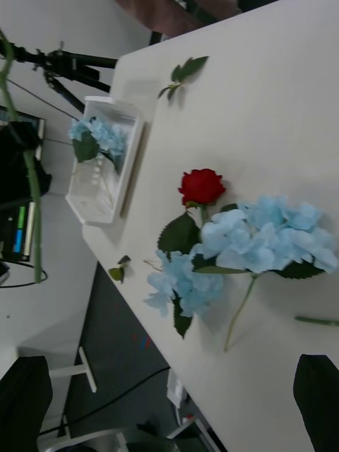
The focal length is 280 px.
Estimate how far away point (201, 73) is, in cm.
61.2
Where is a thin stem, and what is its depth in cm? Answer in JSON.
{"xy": [232, 325], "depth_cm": 47.6}
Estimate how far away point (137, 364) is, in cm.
220.6
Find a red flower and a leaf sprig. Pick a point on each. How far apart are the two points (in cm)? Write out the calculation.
Red flower: at (206, 186), depth ≈ 48.7 cm
Leaf sprig: at (178, 75), depth ≈ 67.6 cm
Difference across the image ≈ 30.2 cm
Depth difference = 67.6 − 48.7 = 18.9 cm
Distance = √(difference across the image² + depth difference²) = √(30.2² + 18.9²) = 35.6 cm
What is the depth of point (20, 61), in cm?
100.5
